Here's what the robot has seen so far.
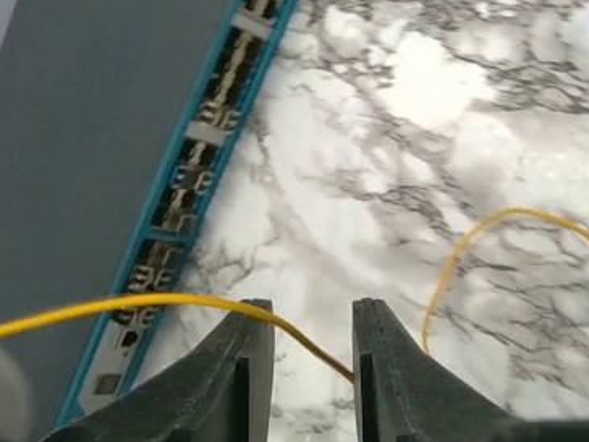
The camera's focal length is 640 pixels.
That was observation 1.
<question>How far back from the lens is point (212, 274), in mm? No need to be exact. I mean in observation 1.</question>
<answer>392</answer>
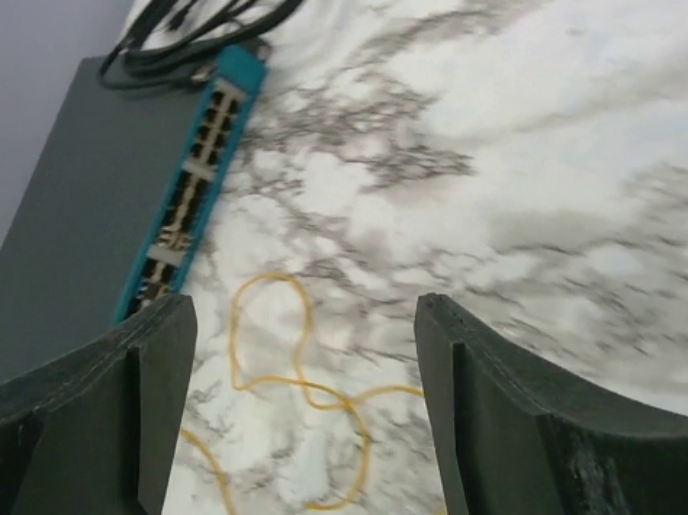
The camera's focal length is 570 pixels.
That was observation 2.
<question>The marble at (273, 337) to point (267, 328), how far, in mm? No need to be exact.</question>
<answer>9</answer>
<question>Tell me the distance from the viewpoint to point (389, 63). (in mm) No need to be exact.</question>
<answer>352</answer>
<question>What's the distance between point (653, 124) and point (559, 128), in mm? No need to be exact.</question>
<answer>40</answer>
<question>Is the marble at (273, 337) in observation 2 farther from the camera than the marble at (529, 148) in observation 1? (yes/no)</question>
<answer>Yes.</answer>
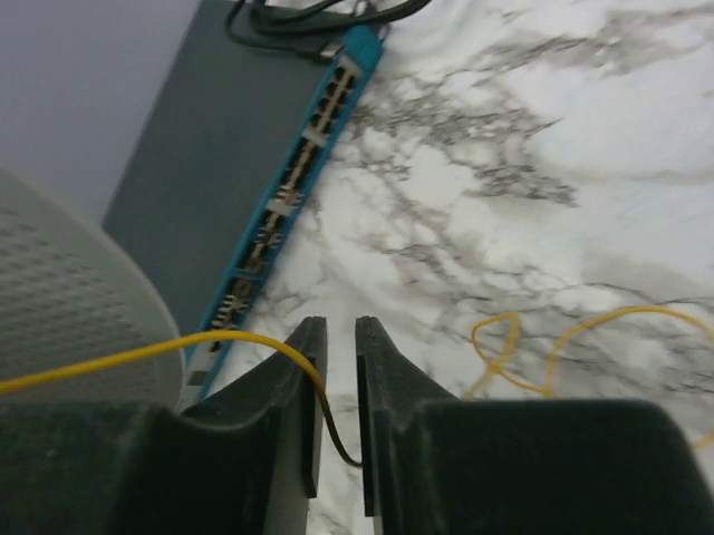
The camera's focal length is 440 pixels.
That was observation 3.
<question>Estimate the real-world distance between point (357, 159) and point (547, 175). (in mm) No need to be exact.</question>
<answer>158</answer>
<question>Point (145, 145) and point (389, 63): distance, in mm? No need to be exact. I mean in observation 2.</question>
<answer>206</answer>
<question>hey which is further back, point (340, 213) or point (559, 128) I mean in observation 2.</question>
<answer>point (340, 213)</answer>
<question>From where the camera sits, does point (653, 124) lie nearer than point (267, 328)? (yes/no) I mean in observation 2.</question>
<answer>Yes.</answer>
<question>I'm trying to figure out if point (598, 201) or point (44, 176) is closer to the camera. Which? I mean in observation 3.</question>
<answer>point (598, 201)</answer>
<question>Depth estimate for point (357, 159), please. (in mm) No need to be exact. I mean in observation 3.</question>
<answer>367</answer>
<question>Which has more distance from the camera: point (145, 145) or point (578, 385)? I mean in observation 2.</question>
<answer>point (145, 145)</answer>
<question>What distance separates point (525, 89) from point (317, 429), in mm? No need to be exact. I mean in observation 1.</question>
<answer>190</answer>
